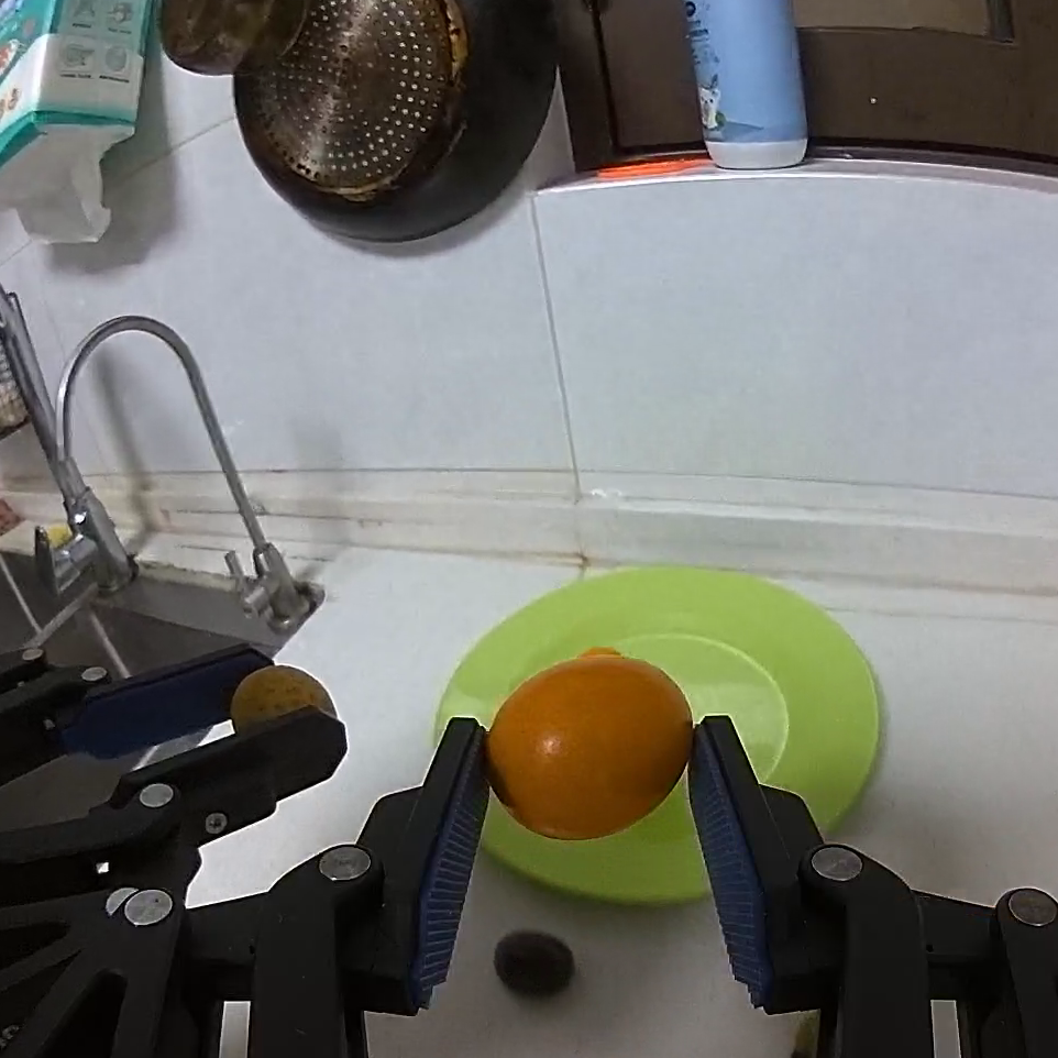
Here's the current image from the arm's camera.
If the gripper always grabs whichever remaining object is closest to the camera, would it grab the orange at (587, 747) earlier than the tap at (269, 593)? yes
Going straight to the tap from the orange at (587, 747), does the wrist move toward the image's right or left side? left
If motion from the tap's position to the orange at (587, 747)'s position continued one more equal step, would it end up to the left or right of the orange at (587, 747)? right
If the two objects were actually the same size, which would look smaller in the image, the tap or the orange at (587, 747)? the tap
